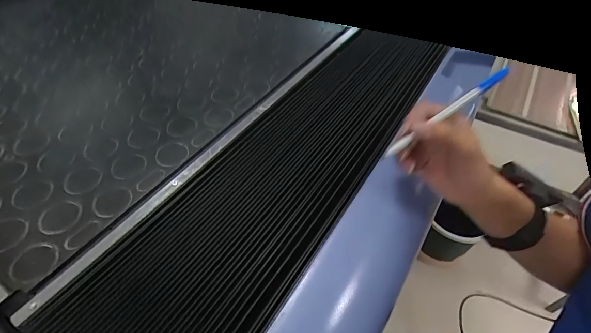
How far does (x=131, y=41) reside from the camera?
595mm

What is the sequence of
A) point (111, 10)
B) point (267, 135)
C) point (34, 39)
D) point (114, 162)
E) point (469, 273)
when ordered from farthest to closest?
1. point (469, 273)
2. point (111, 10)
3. point (34, 39)
4. point (267, 135)
5. point (114, 162)

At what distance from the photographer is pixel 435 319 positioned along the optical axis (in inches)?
49.73

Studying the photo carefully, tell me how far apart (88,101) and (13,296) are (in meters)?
0.292

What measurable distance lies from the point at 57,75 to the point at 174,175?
0.306 m

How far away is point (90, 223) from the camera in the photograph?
34.9 cm

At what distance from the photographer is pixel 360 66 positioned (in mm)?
596

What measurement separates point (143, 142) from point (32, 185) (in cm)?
12.9

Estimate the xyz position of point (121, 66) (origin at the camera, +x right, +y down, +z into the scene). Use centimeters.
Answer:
(-29.6, -17.0, 55.5)

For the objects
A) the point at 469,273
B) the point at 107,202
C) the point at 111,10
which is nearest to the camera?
the point at 107,202

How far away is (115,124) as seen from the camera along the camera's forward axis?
0.456m

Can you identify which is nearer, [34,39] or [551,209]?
[551,209]

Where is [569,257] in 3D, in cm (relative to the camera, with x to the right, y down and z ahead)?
(33.3, 11.1, 39.9)

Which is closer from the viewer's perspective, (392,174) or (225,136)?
(392,174)

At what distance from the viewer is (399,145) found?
32.3cm

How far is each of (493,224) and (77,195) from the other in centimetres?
47.0

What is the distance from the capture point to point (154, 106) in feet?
1.591

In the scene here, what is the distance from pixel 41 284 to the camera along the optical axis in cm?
30.9

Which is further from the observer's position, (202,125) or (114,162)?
(202,125)

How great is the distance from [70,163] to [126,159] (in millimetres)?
65

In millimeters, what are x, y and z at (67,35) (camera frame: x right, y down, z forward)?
(-430, -246, 618)

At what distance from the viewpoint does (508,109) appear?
2.654ft

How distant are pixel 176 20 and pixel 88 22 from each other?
6.74 inches
